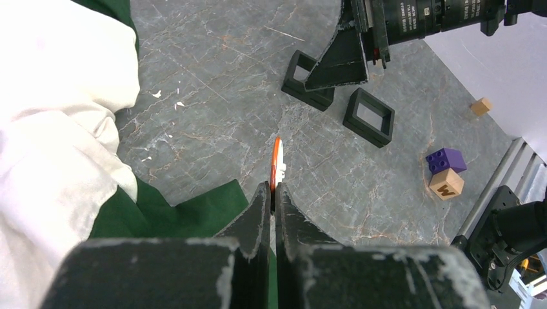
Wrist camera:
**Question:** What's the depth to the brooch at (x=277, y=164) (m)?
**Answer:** Approximately 0.143 m

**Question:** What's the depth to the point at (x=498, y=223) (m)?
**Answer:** Approximately 0.407 m

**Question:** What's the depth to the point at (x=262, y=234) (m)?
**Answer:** Approximately 0.083 m

